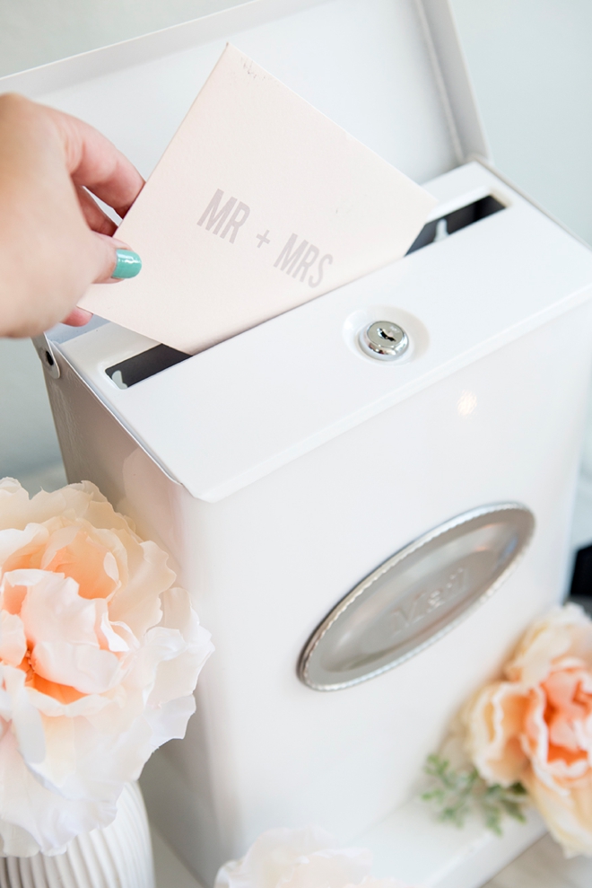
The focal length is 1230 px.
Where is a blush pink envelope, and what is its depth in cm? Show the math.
Pixel: (255, 215)
Edges: (96, 312), (365, 147)
Size in pixels = √((365 - 96)² + (312 - 147)²) = 316 px
Physical size ≈ 13.1 cm
Distance = focal length · physical size / size in pixels = 1230 · 13.1 / 316 = 51.0 cm
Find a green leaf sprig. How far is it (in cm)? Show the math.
Pixel: (471, 795)
Edges: (425, 772), (524, 814)
Size in pixels = √((524 - 425)² + (814 - 772)²) = 108 px
Physical size ≈ 6.2 cm
Distance = focal length · physical size / size in pixels = 1230 · 6.2 / 108 = 70.6 cm
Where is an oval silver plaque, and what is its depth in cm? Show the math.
Pixel: (416, 596)
Edges: (303, 681), (531, 512)
Size in pixels = √((531 - 303)² + (681 - 512)²) = 284 px
Physical size ≈ 13.7 cm
Distance = focal length · physical size / size in pixels = 1230 · 13.7 / 284 = 59.3 cm
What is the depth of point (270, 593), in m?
0.538
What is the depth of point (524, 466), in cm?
61.0
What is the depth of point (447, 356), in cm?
52.9
